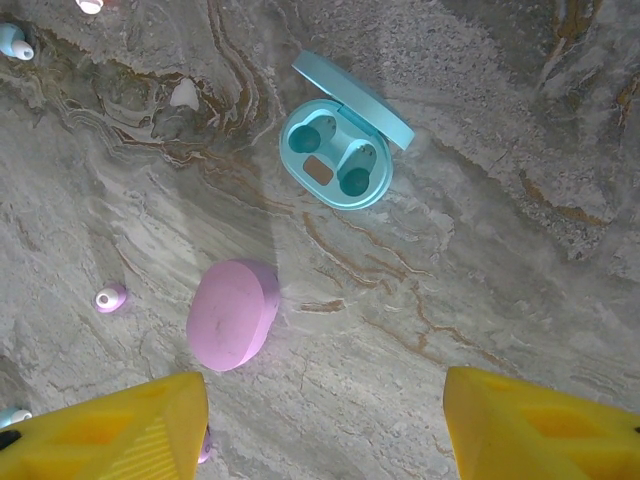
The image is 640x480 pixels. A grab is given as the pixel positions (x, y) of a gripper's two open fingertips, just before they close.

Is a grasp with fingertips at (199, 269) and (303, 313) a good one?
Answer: Yes

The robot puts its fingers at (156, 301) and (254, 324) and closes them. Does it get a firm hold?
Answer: No

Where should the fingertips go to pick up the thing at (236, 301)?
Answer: [[195, 282], [302, 309]]

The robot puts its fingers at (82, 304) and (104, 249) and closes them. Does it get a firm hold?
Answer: No

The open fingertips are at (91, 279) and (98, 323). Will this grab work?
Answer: No

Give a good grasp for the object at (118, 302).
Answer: [[115, 275], [122, 320]]

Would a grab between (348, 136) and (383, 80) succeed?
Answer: Yes

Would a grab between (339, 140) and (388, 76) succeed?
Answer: Yes

